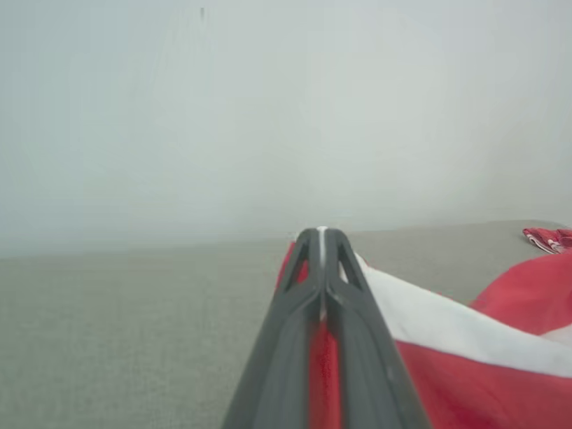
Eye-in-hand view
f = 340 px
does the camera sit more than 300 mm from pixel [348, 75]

yes

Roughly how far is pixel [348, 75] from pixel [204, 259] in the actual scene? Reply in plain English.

Measured point to point, pixel [348, 75] and pixel [204, 259] are 37.9 cm apart.

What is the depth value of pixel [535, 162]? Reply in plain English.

From the viewpoint of this photo, pixel [535, 162] is 77.2 cm away.

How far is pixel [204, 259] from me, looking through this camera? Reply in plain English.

Pixel [204, 259] lies at roughly 35.1 cm from the camera.

